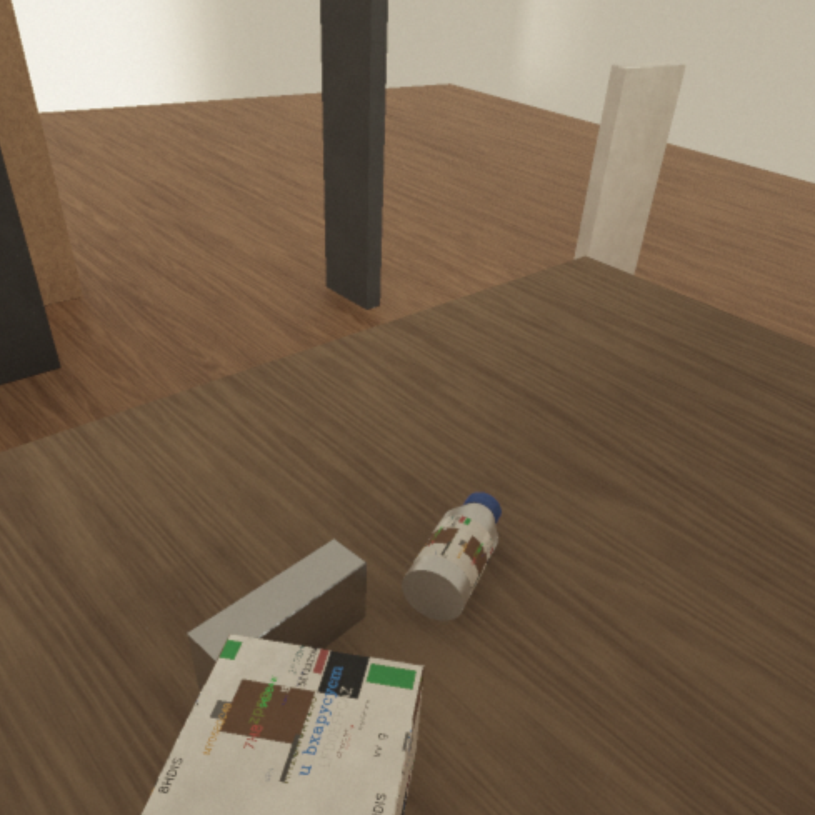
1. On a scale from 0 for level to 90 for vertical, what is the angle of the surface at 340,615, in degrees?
90°.
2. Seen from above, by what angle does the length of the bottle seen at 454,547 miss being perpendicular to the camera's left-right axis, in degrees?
23°.
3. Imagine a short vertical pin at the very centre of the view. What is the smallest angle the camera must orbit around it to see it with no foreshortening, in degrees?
33°.
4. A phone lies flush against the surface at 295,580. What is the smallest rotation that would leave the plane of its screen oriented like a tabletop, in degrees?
0°.
